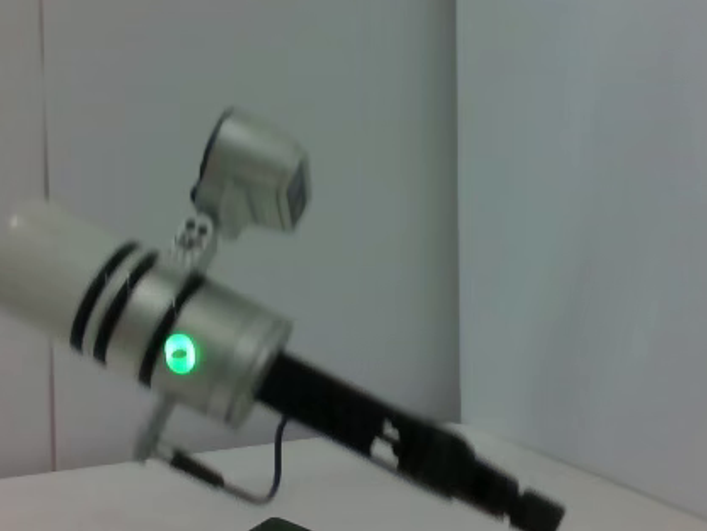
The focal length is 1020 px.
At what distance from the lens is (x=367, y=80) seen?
85.5 centimetres

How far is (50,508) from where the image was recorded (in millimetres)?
693

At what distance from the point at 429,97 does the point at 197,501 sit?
0.394 metres

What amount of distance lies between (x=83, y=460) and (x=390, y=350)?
10.77 inches

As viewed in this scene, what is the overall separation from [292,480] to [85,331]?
0.349 meters

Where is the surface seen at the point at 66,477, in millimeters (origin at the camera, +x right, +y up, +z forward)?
(-211, -156, 764)

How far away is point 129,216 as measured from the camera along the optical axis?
0.779 m

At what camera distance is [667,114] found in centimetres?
65.3

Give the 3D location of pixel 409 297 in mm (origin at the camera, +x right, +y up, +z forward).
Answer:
(49, -28, 906)

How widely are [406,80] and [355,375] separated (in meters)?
0.257

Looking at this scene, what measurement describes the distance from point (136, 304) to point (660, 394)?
390 millimetres

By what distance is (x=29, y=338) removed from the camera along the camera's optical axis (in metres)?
0.759

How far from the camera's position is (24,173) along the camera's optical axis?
2.433 ft

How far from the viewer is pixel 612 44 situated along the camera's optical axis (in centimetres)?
69.5

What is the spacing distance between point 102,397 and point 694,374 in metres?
0.431

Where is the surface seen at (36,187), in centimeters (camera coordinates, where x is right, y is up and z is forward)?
(-23.0, 5.7, 74.6)

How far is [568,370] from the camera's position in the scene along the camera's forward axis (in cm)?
76.7

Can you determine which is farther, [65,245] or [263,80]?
[263,80]

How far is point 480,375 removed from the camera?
0.882 meters

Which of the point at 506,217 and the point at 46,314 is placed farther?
the point at 506,217
